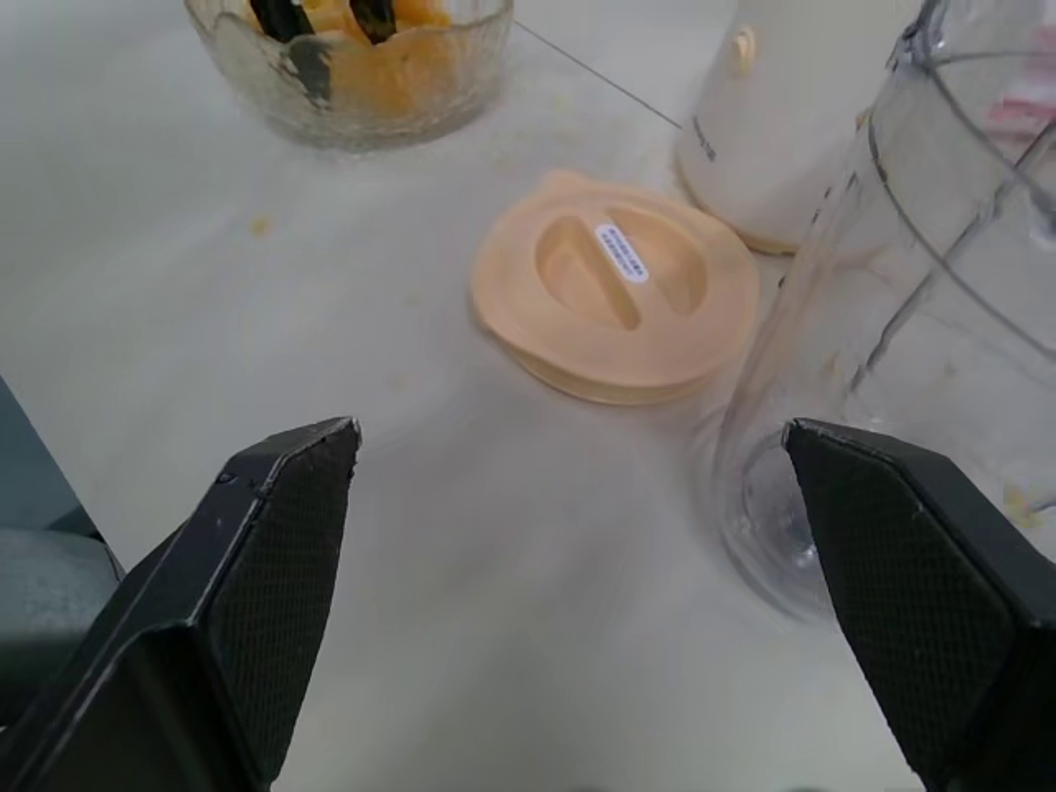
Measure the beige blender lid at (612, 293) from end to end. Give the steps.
Real size: about 13.0 cm
Endpoints: (480, 250), (746, 338)
Size in the image = sqrt((746 - 480)^2 + (338 - 250)^2) = 280 px
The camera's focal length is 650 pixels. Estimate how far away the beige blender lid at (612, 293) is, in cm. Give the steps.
Distance from the camera = focal length * real size / size in the image = 650 * 13.0 / 280 = 30.2 cm
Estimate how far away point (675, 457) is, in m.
0.27
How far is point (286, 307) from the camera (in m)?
0.30
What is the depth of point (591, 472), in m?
0.27
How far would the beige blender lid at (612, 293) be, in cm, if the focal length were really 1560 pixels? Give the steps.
Distance from the camera = focal length * real size / size in the image = 1560 * 13.0 / 280 = 72.4 cm
